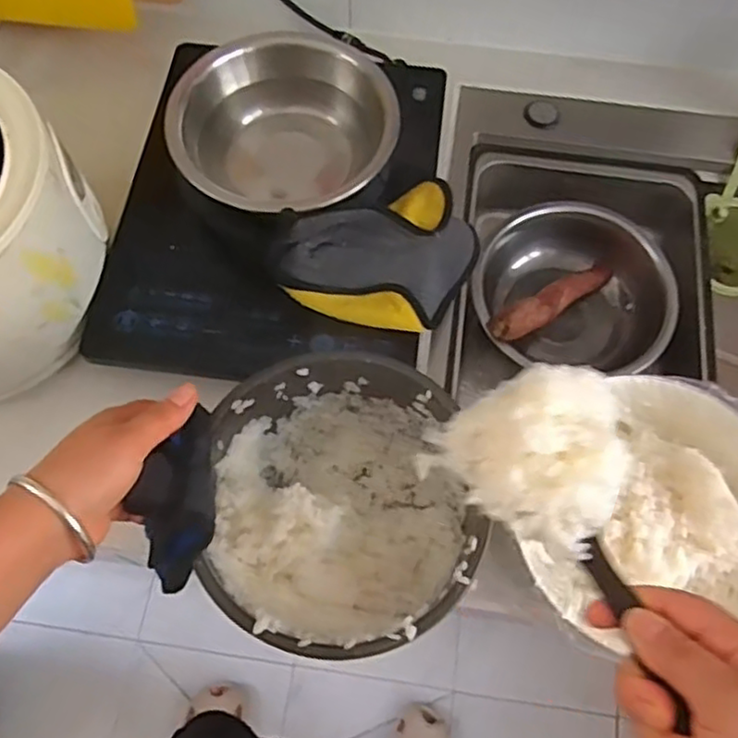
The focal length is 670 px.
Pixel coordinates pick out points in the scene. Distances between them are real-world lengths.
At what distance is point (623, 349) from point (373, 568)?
0.38 m

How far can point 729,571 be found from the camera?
0.47 meters

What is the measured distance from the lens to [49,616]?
4.072 feet

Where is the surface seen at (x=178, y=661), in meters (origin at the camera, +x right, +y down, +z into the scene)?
(-0.357, 0.547, 1.253)

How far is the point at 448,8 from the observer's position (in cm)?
73.8

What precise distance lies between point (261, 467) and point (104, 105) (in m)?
0.50

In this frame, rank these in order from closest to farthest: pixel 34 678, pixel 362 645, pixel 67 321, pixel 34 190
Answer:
pixel 362 645 < pixel 34 190 < pixel 67 321 < pixel 34 678

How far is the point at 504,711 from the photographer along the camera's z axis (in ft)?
4.03

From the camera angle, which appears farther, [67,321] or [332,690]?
[332,690]

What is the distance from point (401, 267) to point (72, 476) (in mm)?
318

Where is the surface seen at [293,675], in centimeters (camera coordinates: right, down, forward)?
(-14.1, 57.3, 125.4)

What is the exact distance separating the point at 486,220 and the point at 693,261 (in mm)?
219

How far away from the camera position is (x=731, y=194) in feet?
2.38

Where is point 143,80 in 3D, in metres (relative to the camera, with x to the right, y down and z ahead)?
(-0.273, -0.349, 0.813)

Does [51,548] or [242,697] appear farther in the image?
[242,697]

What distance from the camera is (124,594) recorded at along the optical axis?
1.29 metres

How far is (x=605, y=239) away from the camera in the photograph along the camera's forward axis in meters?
0.75

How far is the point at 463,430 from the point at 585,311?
1.354ft

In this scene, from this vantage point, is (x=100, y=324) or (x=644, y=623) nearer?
(x=644, y=623)

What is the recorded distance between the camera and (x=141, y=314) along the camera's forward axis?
56.7 centimetres

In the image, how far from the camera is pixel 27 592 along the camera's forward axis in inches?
14.40

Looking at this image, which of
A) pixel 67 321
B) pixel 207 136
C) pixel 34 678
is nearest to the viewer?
pixel 67 321

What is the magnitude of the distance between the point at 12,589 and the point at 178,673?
100.3cm
